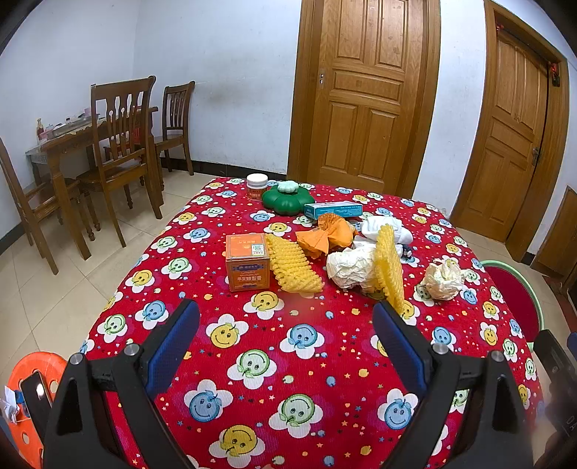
Q1. How far do you reckon the surface at (347,366) is from the surface at (482,198)?
A1. 207 centimeters

Q2. i need the depth for the surface at (104,277)
A2. 91 centimeters

Q3. Estimate the distance from the camera to the surface at (123,334).
A3. 17 centimeters

Q4. At what distance from the camera does the surface at (111,334) appear?
A4. 17 centimeters

Q5. The surface at (482,198) closer than 60 centimeters to the lens? Return a boolean.
A5. false

Q6. Which one is less deep in the scene, the surface at (187,73) or the surface at (347,366)?
A6. the surface at (347,366)

